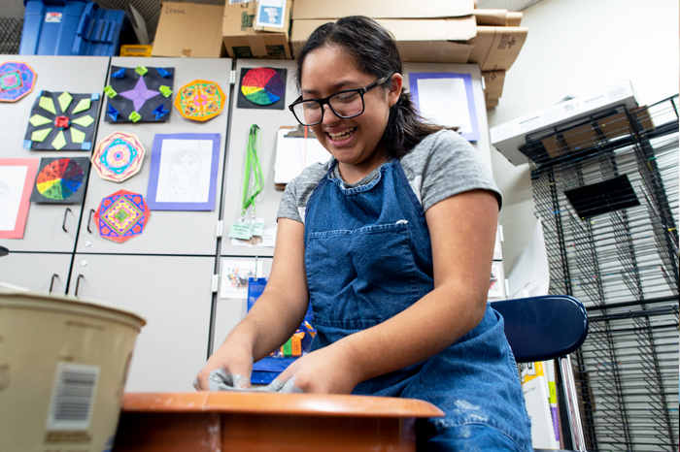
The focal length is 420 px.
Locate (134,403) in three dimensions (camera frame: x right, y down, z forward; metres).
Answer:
(-0.15, 0.13, 0.30)

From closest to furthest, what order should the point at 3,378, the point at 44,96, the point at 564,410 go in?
the point at 3,378 < the point at 564,410 < the point at 44,96

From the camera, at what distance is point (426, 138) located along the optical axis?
2.73 feet

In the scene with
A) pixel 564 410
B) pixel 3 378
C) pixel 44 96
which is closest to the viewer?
pixel 3 378

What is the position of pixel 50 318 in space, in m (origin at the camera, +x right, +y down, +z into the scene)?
(-0.16, 0.05, 0.24)

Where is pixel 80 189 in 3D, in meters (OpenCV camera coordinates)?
(-1.12, -0.16, 1.82)

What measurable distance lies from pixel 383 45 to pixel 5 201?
1808 mm

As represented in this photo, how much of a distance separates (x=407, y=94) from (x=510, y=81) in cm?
184

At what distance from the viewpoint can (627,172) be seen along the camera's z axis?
1883 millimetres

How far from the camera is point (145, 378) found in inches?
62.4

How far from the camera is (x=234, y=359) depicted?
1.98 feet

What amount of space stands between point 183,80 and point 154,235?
0.74 meters

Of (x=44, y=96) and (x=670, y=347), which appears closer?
(x=670, y=347)

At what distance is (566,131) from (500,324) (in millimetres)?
1498

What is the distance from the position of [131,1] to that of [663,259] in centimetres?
312

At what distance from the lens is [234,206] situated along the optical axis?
70.3 inches

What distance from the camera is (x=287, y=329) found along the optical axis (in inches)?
32.4

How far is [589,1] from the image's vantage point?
2.31 metres

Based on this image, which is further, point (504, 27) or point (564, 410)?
point (504, 27)

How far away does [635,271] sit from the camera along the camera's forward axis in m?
1.69

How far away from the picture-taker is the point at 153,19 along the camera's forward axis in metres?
2.75

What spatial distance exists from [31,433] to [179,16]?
2.24m

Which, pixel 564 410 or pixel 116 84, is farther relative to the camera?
pixel 116 84
